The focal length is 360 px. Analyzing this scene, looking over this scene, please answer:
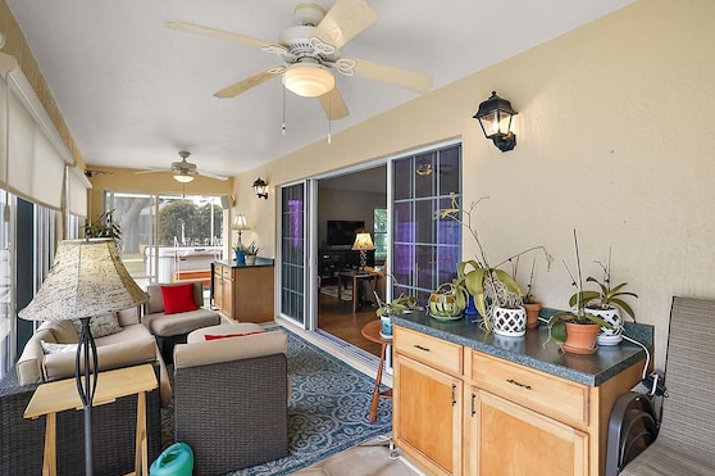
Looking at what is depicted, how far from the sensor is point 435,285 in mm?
3047

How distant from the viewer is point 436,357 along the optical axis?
6.81 feet

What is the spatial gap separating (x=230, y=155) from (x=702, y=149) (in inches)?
216

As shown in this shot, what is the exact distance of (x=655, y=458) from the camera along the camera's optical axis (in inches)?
53.3

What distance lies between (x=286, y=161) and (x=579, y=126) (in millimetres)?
4193

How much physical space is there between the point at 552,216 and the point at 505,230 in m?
0.32

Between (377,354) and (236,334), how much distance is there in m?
1.85

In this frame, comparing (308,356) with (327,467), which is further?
(308,356)

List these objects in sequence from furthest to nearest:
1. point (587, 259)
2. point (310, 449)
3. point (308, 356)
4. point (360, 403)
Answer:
1. point (308, 356)
2. point (360, 403)
3. point (310, 449)
4. point (587, 259)

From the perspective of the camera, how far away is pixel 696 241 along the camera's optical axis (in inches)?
63.2

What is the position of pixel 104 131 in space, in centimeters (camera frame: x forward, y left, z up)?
(448, 297, 125)

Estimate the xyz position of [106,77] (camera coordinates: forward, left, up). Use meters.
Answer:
(2.93, 1.92, 1.23)

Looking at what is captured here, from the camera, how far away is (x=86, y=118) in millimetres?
4001

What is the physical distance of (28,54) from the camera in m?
2.51

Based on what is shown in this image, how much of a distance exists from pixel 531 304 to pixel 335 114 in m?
1.84

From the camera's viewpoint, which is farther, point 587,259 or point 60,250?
point 587,259

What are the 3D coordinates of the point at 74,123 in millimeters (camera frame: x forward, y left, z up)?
(4189, 3091, 1247)

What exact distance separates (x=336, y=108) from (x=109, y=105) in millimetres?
2479

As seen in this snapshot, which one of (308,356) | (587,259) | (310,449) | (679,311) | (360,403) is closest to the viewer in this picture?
(679,311)

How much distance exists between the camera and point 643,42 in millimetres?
1785

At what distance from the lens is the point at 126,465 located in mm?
2129

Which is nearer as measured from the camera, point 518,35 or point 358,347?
point 518,35

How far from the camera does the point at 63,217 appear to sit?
166 inches
